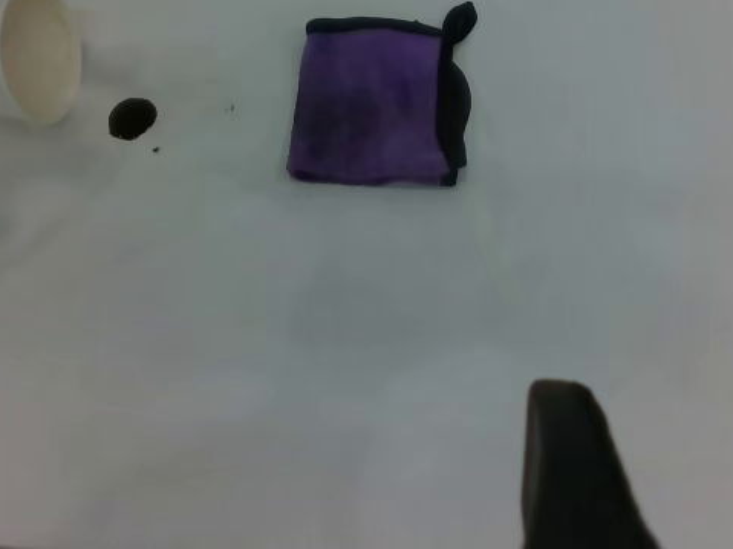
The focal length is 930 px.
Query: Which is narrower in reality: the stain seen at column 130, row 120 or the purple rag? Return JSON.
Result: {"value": "stain"}
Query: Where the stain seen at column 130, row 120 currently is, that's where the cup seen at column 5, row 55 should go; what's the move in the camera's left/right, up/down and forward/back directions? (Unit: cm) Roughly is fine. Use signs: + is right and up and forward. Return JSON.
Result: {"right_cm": 7, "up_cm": -4, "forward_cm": 3}
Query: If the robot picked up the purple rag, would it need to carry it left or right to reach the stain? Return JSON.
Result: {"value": "left"}
